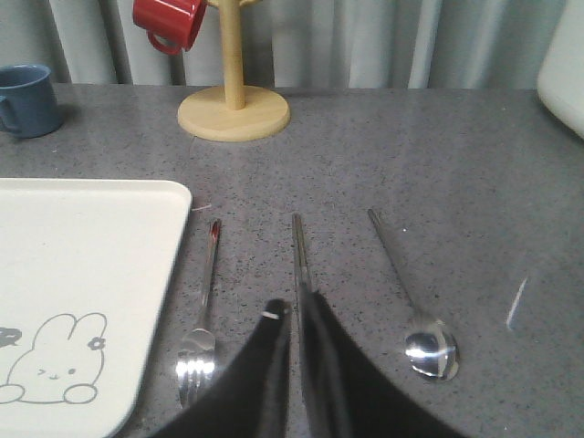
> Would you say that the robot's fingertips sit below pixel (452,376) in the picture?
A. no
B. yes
A
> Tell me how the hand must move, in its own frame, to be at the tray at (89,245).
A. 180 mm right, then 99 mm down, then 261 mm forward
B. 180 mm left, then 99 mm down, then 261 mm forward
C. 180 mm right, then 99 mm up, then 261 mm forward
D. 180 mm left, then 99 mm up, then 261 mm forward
B
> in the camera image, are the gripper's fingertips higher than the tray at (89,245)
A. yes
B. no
B
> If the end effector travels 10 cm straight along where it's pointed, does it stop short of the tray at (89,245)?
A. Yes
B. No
A
